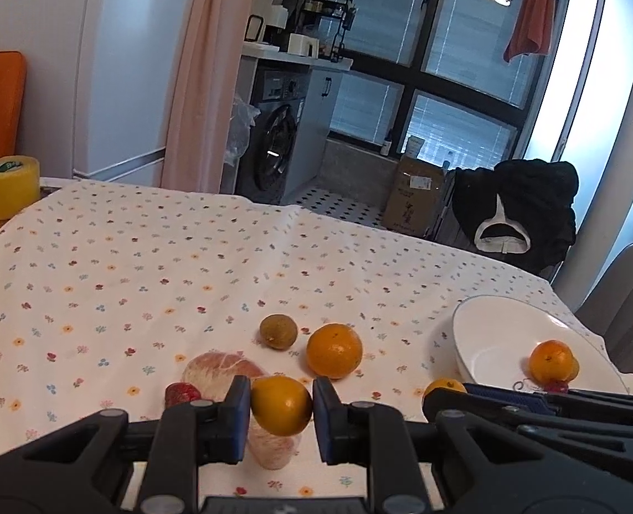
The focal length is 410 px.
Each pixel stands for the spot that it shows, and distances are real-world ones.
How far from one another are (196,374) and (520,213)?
116.8 centimetres

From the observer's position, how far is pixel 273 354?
29.6cm

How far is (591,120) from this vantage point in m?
1.415

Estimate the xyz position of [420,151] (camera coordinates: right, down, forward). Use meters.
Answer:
(0.729, -0.737, 2.755)

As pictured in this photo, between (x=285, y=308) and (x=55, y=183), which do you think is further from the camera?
(x=55, y=183)

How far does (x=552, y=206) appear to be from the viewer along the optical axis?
3.662 ft

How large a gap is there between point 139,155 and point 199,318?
0.901 m

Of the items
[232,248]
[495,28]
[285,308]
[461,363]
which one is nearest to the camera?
[461,363]

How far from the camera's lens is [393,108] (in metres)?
2.714

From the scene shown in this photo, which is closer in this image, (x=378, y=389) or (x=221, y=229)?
(x=378, y=389)

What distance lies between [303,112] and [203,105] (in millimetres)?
1113

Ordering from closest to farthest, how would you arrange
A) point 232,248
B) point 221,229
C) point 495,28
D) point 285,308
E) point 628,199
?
point 285,308, point 232,248, point 221,229, point 628,199, point 495,28

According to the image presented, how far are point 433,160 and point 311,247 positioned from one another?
99.48 inches

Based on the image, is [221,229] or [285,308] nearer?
[285,308]

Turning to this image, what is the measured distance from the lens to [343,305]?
14.56 inches

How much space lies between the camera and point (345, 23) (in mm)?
2462

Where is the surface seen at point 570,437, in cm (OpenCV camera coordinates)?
(9.1, 6.1, 11.5)

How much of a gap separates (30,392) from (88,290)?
0.404 feet

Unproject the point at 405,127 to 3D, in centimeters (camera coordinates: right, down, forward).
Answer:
(62.3, -90.0, 272.0)

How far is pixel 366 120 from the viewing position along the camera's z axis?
2.798 meters

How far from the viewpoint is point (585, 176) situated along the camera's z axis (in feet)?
4.297

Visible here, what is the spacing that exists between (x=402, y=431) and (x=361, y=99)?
2.930m

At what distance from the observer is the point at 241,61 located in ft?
4.771
